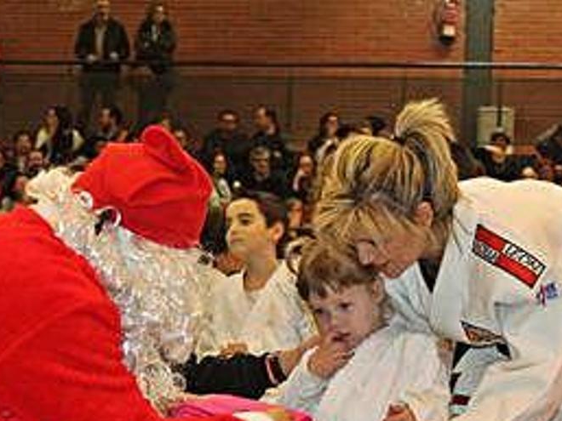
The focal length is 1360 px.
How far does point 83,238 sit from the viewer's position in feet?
7.88

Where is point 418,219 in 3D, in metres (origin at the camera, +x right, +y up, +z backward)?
(0.30, -0.02, -2.96)

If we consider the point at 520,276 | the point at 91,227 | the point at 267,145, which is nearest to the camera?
the point at 91,227

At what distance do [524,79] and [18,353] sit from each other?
10169 millimetres

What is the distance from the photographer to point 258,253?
5.43 meters

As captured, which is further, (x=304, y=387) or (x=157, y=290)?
(x=304, y=387)

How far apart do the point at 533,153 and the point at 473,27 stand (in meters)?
3.27

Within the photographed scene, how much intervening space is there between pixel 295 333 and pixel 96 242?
2.42m

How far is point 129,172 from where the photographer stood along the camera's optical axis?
2459 mm

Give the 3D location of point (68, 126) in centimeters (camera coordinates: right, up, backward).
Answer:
(-188, 75, -1204)

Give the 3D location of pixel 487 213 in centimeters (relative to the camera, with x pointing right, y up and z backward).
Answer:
(46, -1, -307)

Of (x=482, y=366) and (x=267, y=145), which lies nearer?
(x=482, y=366)

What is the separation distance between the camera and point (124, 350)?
2511 millimetres

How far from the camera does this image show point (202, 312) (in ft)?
8.72

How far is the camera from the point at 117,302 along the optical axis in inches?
96.7

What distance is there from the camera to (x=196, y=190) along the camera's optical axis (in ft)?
8.17

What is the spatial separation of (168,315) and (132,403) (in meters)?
0.30

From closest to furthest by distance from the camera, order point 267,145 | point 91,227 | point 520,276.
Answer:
point 91,227
point 520,276
point 267,145

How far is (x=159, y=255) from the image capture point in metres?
2.49

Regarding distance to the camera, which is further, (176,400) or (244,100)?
(244,100)

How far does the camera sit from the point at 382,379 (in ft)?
10.6

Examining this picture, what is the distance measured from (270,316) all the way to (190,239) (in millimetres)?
2372

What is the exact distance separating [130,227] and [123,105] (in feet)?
32.3
